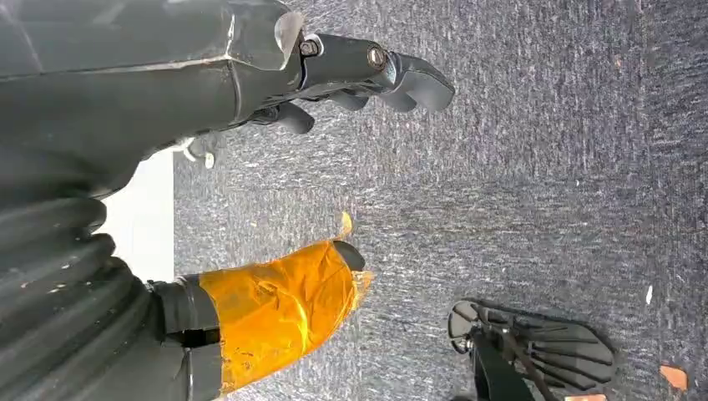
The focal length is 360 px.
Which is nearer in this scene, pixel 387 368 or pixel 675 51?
pixel 675 51

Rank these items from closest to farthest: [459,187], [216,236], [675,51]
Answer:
1. [675,51]
2. [459,187]
3. [216,236]

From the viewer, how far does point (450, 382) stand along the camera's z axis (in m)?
0.65

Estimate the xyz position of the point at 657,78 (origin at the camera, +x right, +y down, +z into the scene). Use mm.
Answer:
(386, -169, 466)

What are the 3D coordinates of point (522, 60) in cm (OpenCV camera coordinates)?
(25.2, -23.1, 56.5)

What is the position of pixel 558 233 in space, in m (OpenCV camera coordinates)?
(0.295, 0.040, 0.537)

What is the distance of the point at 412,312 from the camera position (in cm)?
69.1

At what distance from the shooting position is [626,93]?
0.49 metres

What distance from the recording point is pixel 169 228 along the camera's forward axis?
1.26m

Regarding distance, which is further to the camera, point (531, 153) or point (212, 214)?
point (212, 214)

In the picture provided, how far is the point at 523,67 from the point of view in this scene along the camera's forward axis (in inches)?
22.19

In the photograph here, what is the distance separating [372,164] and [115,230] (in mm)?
924

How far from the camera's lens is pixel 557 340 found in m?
0.53

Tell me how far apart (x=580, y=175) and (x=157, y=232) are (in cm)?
125.3

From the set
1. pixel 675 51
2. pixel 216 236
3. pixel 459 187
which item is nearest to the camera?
pixel 675 51

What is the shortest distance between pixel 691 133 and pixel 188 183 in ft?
4.02

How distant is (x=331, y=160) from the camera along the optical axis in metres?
0.81

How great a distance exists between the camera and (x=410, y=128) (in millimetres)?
685

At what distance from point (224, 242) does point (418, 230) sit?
2.109 ft

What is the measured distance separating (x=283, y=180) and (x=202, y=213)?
0.39 metres

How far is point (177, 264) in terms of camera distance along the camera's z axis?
1226 millimetres

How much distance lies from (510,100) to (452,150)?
0.399ft
